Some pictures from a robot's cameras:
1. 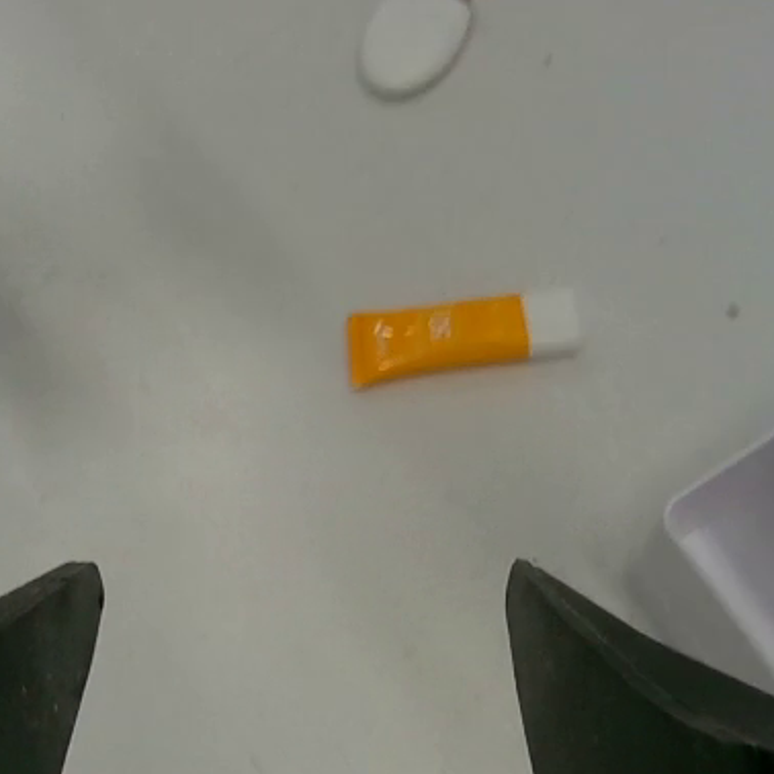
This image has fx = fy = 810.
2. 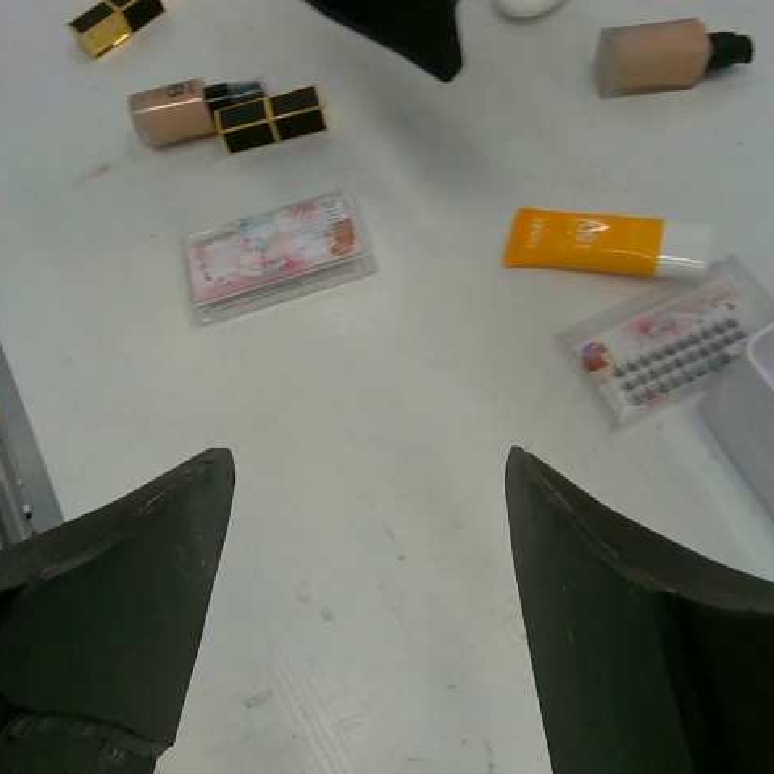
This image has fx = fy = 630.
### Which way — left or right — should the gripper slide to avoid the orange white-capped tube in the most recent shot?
Left

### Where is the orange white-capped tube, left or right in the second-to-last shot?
Right

